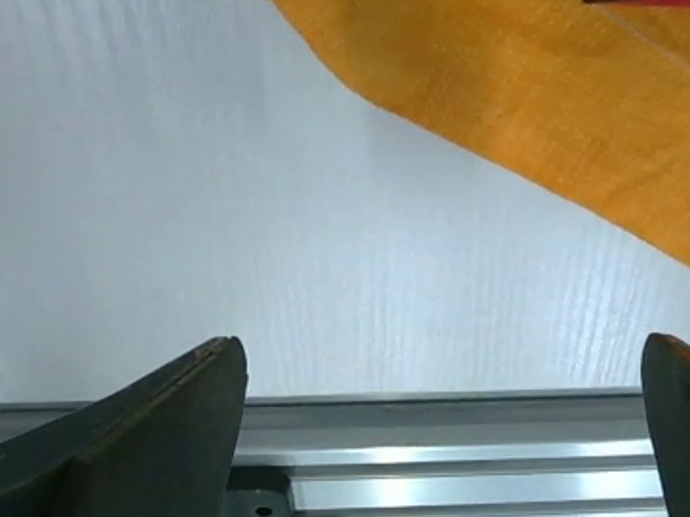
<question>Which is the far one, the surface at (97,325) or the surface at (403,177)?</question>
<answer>The surface at (97,325).</answer>
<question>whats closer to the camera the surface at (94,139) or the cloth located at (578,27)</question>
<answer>The cloth located at (578,27).</answer>
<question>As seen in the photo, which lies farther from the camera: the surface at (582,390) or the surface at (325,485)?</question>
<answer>The surface at (325,485).</answer>
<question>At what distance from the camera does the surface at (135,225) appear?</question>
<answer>About 213 millimetres.</answer>
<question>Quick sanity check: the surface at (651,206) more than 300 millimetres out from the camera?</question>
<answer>No.</answer>
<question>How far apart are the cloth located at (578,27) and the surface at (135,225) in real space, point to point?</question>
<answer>About 128 millimetres.</answer>
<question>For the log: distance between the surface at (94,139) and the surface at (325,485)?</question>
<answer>About 162 millimetres.</answer>
